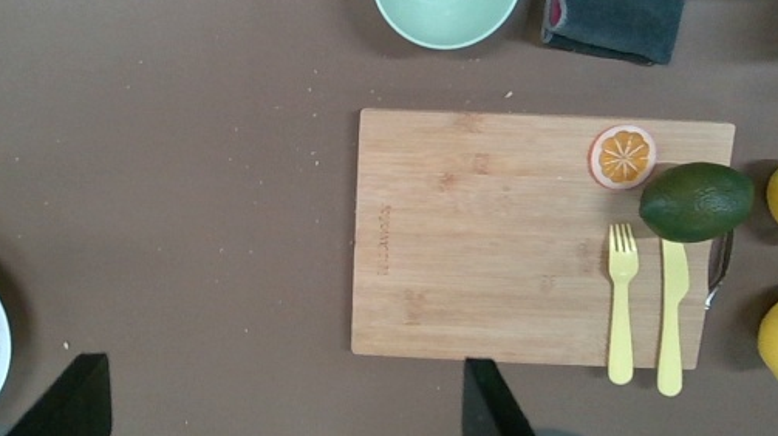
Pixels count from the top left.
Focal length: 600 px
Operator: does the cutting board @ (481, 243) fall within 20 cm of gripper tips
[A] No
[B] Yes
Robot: A
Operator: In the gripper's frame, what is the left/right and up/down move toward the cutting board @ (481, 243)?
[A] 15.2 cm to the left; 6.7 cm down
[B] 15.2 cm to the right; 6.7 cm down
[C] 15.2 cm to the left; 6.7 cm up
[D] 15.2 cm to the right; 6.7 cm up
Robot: B
